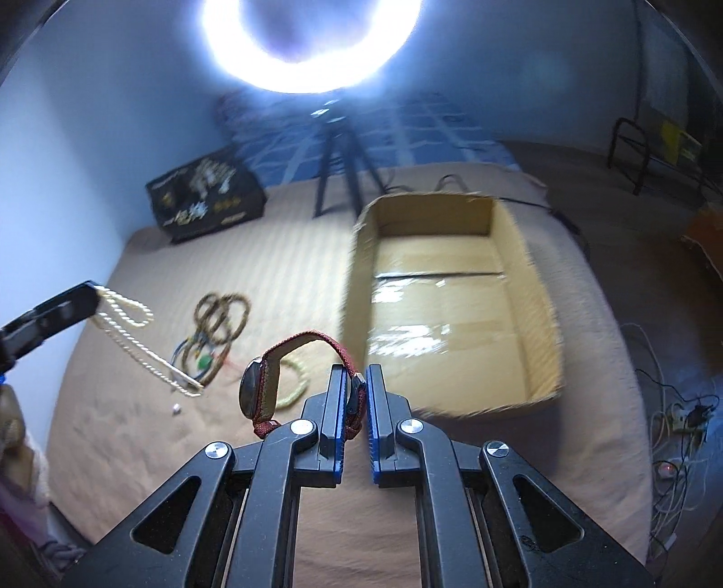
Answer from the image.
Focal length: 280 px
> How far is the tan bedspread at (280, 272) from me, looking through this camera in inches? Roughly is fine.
around 15 inches
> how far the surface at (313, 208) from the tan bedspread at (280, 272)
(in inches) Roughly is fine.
around 6 inches
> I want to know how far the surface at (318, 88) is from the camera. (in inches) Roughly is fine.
around 11 inches
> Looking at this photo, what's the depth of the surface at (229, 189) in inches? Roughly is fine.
around 17 inches
